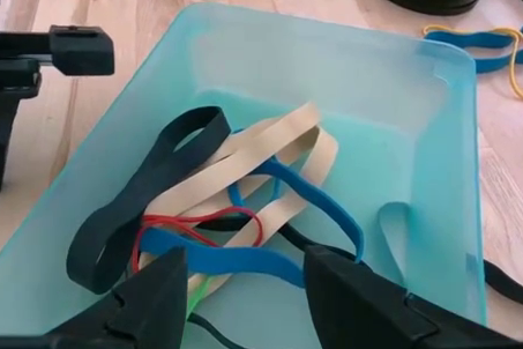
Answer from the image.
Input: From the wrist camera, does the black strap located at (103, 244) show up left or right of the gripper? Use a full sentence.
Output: With the gripper as reference, the black strap located at (103, 244) sits to the left.
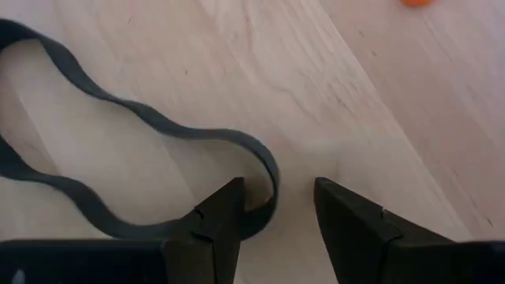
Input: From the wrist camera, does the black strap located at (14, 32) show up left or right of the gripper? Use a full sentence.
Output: With the gripper as reference, the black strap located at (14, 32) sits to the left.
